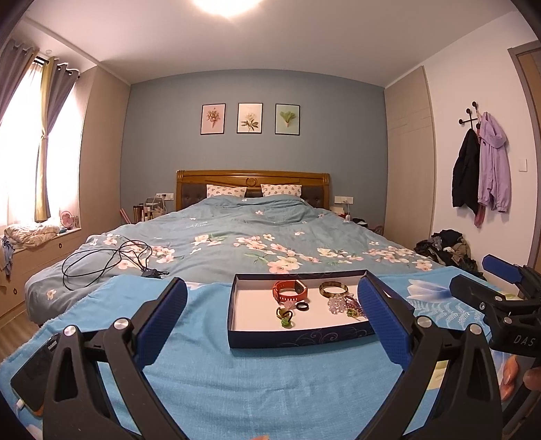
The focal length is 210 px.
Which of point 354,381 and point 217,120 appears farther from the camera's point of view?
point 217,120

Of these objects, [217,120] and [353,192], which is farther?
[353,192]

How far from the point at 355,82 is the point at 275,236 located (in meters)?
2.549

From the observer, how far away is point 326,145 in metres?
2.432

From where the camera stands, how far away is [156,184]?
7.942 feet

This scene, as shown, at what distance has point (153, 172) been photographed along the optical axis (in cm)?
239.4

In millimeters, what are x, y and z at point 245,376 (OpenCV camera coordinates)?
(-29, 183, 199)

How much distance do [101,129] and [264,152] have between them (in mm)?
2096

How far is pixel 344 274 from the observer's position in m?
0.447

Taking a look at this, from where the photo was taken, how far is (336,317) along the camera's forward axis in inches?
12.80

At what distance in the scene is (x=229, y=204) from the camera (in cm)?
205.0

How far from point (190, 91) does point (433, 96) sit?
112.99 inches

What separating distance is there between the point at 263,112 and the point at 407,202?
79.34 inches

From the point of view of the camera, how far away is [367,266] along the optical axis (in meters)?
0.766

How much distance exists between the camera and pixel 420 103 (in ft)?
5.427

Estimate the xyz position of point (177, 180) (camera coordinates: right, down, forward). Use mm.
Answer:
(-1115, -475, 2369)

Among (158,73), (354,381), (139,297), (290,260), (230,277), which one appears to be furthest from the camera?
(158,73)

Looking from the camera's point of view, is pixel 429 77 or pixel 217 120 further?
pixel 217 120

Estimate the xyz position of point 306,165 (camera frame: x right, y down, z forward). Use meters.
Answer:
(0.426, -0.649, 2.462)

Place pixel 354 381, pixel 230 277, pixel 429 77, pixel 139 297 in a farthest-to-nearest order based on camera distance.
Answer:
pixel 429 77 → pixel 230 277 → pixel 139 297 → pixel 354 381

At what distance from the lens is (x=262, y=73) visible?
2251 mm

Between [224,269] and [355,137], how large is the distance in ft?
8.142

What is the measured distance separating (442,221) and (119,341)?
2.237 m
